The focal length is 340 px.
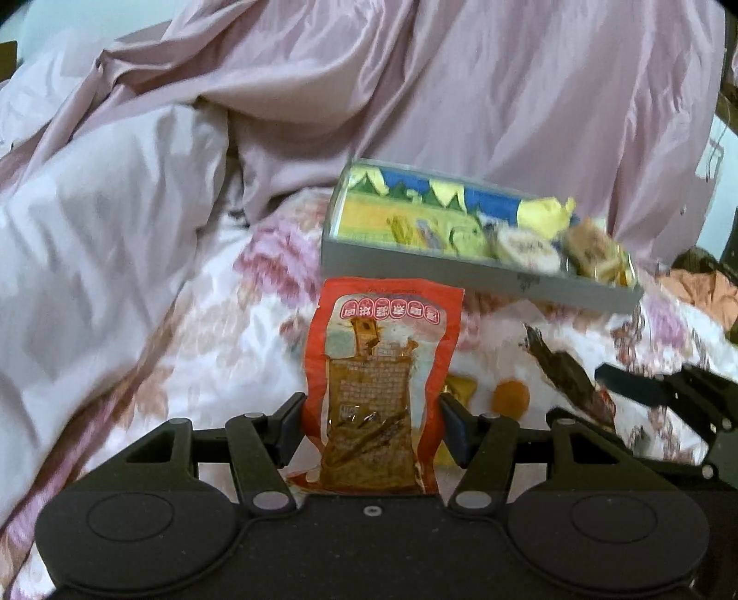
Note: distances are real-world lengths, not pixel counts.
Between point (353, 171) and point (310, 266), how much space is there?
0.19 metres

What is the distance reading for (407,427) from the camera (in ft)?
0.42

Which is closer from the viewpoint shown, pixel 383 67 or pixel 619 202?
pixel 383 67

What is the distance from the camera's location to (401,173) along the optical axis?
1.508ft

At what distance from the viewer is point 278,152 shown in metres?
0.40

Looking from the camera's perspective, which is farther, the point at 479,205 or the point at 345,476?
the point at 479,205

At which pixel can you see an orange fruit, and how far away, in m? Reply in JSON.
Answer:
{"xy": [510, 399], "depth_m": 0.262}

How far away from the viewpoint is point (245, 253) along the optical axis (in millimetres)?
340

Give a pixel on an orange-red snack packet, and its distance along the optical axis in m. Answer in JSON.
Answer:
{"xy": [383, 369], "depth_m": 0.143}

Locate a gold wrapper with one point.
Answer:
[457,388]

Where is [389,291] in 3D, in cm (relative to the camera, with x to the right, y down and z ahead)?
(0.8, -1.2, 16.4)

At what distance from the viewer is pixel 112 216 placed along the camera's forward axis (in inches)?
7.38

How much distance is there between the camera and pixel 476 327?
0.34 metres

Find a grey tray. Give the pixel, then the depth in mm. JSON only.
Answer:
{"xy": [461, 273], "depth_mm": 279}

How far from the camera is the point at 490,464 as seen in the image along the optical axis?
71 millimetres

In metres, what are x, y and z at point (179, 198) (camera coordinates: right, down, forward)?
(-0.175, -0.108, 0.265)

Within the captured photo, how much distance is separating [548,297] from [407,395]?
0.734 feet

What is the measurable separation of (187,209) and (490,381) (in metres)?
0.33

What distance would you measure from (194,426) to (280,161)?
345mm

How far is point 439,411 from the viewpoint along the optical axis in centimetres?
13.0
